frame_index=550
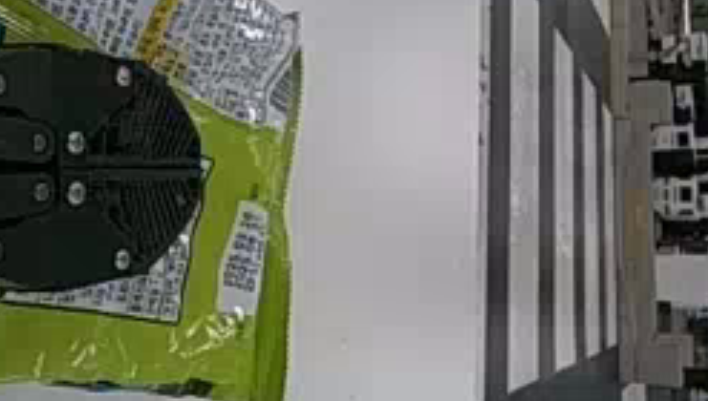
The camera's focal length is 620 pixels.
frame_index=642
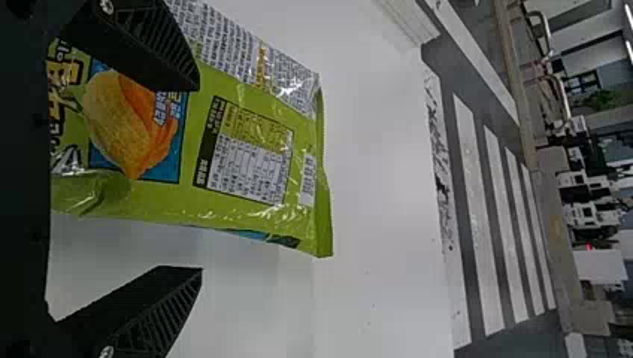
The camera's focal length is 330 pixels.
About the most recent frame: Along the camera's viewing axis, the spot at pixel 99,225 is 19 cm out.
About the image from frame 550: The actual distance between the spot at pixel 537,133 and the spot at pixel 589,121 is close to 169 cm.
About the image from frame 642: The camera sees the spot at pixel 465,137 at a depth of 325 cm.
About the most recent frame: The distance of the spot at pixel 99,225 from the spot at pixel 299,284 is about 17 cm.
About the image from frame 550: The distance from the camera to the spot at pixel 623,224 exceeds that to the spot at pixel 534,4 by 272 cm.
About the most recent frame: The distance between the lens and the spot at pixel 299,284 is 29 cm.
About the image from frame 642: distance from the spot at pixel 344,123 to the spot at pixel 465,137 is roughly 320 cm
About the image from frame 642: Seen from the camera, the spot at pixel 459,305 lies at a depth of 235 cm.
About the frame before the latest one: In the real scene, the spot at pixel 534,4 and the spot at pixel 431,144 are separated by 349 cm, point to point.
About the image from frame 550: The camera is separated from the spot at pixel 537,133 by 358 cm.
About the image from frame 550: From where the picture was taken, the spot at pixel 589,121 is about 500 cm away.
